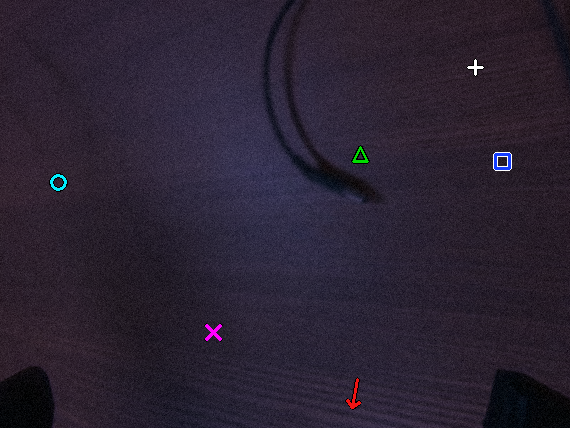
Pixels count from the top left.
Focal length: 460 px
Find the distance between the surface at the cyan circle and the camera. The surface at the cyan circle is at a depth of 442 millimetres.
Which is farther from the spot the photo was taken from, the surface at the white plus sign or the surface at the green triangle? Between the surface at the green triangle and the surface at the white plus sign, the one that lies farther from the camera is the surface at the green triangle.
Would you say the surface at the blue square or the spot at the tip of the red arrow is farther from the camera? Between the surface at the blue square and the spot at the tip of the red arrow, the more distant from the lens is the spot at the tip of the red arrow.
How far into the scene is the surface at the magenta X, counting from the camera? The photo places the surface at the magenta X at a depth of 330 millimetres.
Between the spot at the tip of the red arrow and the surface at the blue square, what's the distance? distance from the spot at the tip of the red arrow to the surface at the blue square is roughly 160 millimetres
